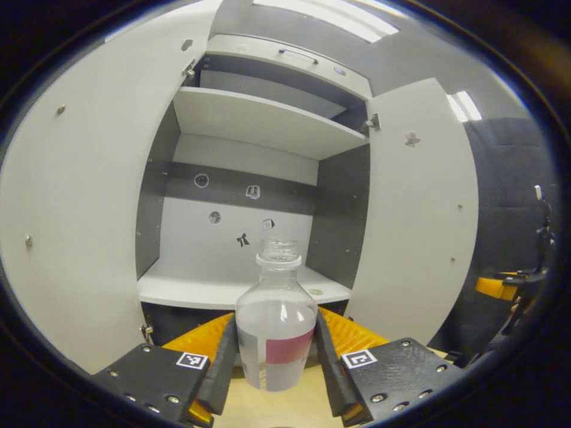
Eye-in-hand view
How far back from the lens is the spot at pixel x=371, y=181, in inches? 18.0 in
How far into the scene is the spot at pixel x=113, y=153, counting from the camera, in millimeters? 139 mm
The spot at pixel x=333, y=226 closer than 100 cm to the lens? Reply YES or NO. YES
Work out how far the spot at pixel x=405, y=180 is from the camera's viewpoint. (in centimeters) 35.9 cm
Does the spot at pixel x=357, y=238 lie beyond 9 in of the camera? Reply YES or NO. YES
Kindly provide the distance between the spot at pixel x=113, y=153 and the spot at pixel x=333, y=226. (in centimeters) 57.5 cm
